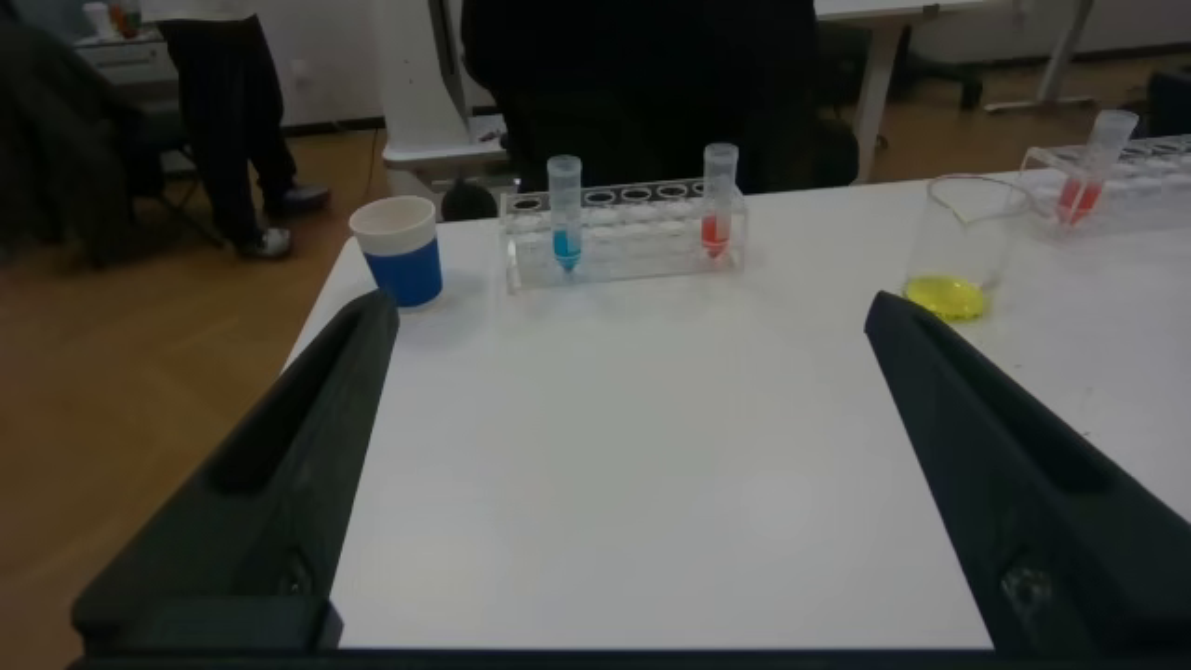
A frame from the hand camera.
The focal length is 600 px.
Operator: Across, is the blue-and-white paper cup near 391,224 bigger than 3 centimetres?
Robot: Yep.
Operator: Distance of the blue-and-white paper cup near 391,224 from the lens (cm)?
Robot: 57.2
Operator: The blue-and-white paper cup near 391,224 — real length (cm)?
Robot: 10.6
